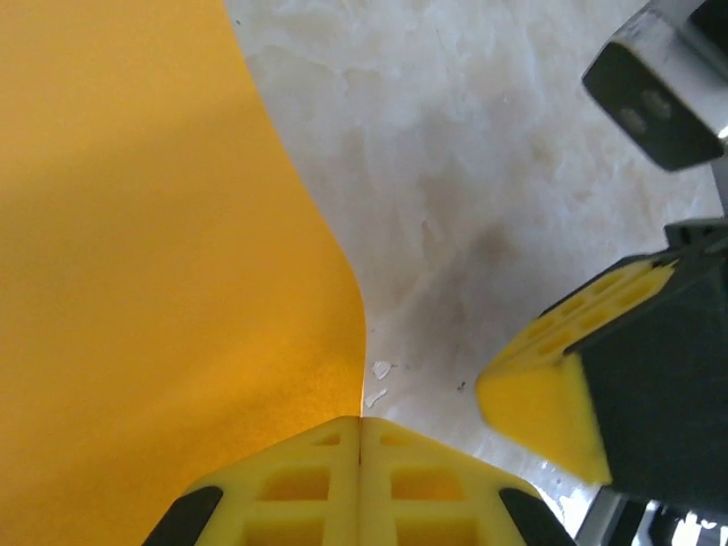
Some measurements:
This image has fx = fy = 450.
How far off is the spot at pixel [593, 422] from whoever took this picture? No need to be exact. around 0.11 metres
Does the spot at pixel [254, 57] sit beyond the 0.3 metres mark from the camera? nope
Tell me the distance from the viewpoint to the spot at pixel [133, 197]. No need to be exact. around 0.12 metres
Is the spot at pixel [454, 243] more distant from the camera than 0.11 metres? yep
